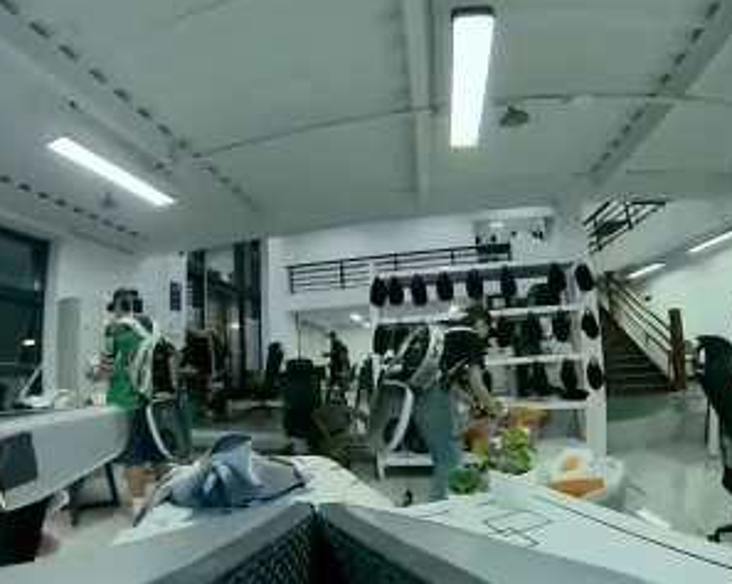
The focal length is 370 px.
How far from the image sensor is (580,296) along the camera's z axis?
310.1 centimetres

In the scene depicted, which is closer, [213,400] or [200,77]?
[200,77]

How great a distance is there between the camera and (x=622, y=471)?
169.8 centimetres

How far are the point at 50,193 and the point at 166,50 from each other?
7.826 feet

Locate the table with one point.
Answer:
(654, 577)

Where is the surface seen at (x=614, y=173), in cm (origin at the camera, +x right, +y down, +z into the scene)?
(243.2, -116.7, 328.8)

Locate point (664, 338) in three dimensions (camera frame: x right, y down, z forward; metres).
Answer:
(3.969, 0.548, 4.299)

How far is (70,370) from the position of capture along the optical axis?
297.6 cm

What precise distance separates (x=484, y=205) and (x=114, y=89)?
3496 mm

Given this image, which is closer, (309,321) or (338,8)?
(338,8)

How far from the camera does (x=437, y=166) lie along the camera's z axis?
350.9 centimetres

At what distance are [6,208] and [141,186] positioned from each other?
5.810ft

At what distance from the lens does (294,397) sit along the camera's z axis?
3.527m

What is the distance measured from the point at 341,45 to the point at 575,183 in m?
2.934

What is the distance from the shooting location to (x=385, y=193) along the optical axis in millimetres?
4015

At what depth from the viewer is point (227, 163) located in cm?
311.5

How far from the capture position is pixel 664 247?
419.9 cm

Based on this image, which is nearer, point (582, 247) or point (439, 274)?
point (439, 274)
